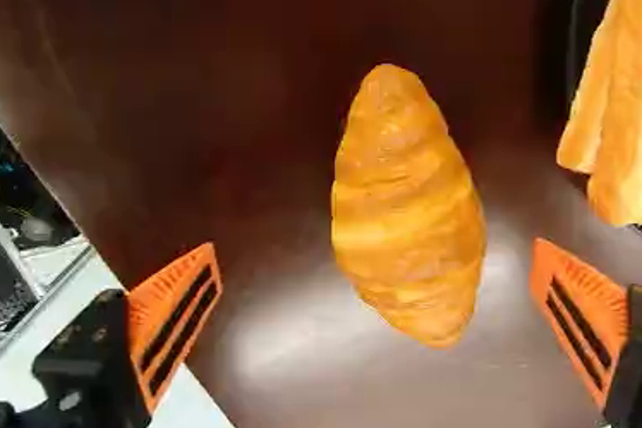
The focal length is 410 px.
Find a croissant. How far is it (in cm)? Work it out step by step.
Location: (404, 200)
Opposite edges: (332, 205), (479, 205)
Size in pixels = 479 − 332 = 147 px
Real size ≈ 6.1 cm
Depth = focal length × real size ÷ size in pixels = 410 × 6.1 ÷ 147 = 17.0 cm
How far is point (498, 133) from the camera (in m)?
0.195
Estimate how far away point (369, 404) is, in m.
0.248
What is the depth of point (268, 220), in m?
0.197
